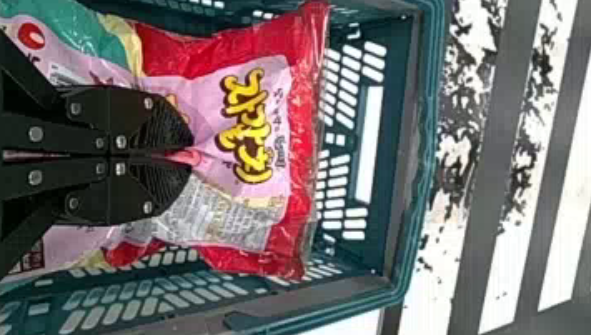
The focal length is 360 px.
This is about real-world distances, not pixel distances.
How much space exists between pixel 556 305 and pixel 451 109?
6.909 ft

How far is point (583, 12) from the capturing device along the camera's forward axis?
2150mm

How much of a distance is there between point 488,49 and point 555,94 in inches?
30.68

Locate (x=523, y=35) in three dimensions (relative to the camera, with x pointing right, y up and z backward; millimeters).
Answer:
(1216, 703, -1856)

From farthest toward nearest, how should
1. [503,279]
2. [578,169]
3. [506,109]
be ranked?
1. [578,169]
2. [503,279]
3. [506,109]

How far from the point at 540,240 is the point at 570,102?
0.93 metres

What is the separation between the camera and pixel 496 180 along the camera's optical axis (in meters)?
1.96

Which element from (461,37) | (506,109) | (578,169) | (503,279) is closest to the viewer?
(461,37)

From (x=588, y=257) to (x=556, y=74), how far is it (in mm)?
1721

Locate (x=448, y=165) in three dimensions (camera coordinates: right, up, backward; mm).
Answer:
(736, 8, -1713)

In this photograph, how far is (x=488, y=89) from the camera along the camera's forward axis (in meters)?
1.77

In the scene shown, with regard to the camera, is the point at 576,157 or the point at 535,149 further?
the point at 576,157

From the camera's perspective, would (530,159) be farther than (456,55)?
Yes

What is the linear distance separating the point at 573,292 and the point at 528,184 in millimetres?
1392

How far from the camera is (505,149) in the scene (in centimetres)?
194.6

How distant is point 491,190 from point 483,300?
681mm

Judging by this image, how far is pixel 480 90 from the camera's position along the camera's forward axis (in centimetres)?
174.4

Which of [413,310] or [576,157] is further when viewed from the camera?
[576,157]

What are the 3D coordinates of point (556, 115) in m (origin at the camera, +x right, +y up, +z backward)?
(1.637, 0.323, -2.190)

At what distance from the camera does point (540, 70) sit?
2.00 meters

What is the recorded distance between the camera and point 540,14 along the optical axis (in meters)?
1.90

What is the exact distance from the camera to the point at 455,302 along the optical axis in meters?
1.96

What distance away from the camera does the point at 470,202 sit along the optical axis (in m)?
1.86
